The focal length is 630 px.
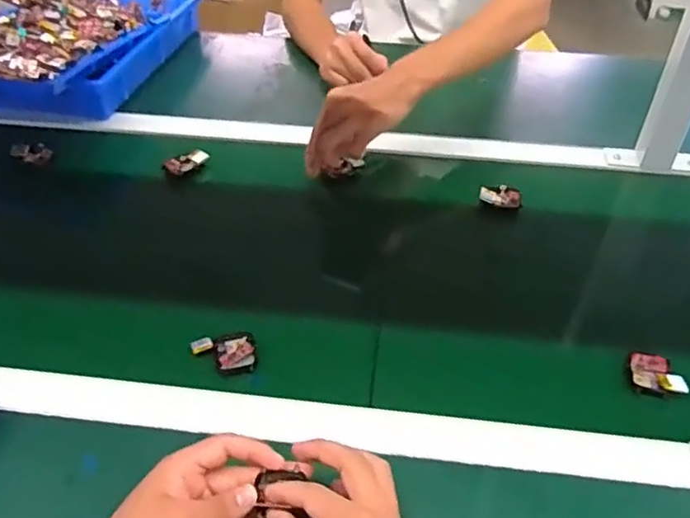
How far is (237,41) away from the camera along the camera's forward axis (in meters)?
1.020

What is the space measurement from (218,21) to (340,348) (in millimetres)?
1975

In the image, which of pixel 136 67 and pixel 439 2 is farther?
pixel 439 2

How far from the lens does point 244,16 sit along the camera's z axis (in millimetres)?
2301

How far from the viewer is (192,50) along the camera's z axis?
1034 mm

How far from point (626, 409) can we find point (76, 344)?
0.569m

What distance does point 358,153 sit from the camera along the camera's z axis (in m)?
0.721

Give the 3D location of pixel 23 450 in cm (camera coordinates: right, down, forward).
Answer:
(-24.5, 14.6, 48.6)

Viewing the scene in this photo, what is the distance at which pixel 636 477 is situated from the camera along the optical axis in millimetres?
477

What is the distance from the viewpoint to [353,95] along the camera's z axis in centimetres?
69.9

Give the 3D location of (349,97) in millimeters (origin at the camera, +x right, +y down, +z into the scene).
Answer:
(5, -179, 697)

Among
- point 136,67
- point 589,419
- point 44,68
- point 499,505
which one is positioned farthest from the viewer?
point 136,67

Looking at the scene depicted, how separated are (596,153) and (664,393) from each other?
1.238 ft

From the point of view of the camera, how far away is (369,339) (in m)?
0.598

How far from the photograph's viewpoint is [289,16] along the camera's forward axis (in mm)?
1013

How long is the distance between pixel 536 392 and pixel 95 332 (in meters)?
0.481

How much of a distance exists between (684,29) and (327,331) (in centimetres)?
51.1

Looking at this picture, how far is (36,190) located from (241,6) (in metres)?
1.520

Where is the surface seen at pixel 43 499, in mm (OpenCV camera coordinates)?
(-230, 183, 486)

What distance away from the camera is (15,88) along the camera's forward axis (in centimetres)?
77.3

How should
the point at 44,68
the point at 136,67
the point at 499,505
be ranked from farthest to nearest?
the point at 136,67
the point at 44,68
the point at 499,505

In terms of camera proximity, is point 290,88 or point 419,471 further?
point 290,88

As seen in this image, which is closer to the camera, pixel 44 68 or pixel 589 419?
pixel 589 419
